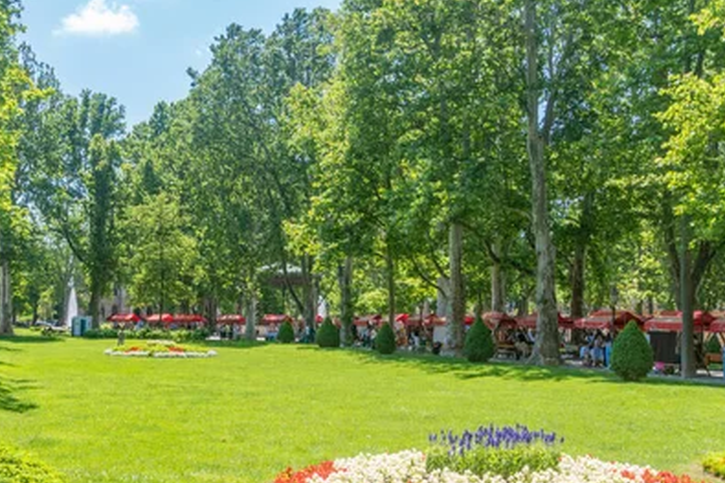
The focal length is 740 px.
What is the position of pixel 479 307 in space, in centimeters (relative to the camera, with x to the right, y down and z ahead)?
(848, 483, 5392)

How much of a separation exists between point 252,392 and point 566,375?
34.3 feet

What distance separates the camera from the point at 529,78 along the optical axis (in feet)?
93.0

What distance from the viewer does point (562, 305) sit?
2526 inches

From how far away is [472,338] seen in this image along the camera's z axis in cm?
2912

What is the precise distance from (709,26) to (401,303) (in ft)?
142

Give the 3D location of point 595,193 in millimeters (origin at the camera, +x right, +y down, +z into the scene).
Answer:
(10785, -2173, 35223)

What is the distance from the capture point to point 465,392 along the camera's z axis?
18327mm

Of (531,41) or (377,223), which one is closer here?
(531,41)

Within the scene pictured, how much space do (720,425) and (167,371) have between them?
16.2 metres

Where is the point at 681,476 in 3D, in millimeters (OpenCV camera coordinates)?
(3673, 2714, 8589)

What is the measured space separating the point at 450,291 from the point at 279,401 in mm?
20286

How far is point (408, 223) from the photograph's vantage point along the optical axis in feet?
98.1

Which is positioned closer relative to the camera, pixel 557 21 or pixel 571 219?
pixel 557 21

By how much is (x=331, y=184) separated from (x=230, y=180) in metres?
15.2

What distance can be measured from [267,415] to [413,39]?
2401 centimetres

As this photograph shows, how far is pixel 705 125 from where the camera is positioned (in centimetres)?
2135

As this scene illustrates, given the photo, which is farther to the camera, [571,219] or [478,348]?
[571,219]

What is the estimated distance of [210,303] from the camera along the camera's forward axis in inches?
2657

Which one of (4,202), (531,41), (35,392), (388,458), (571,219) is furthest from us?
(571,219)

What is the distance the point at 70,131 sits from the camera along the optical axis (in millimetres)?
62165

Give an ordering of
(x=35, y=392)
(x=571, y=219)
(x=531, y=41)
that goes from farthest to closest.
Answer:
(x=571, y=219)
(x=531, y=41)
(x=35, y=392)

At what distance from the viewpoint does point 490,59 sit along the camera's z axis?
3049 centimetres
